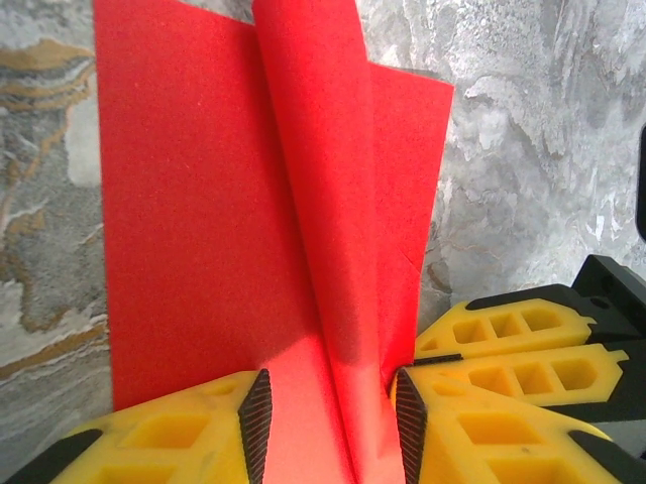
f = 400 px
* **est. distance the paper at [303, 151] to pixel [267, 270]:** 28 mm.
* **est. distance pixel [529, 231] to pixel [424, 356]:** 115 mm.
* **distance from camera to pixel [348, 283]:** 94 mm.
* **closer to camera (pixel [529, 231] vs the paper at [303, 151]):** The paper at [303, 151].
* **far object pixel [424, 356] vs pixel [60, 244]:** Pixel [424, 356].
* **pixel [522, 51] vs pixel [267, 270] depth delta:** 67 mm.
* **Distance (pixel [348, 283], pixel [522, 51]):** 128 mm.
* **camera-to-pixel [209, 284] distance:** 80 mm.
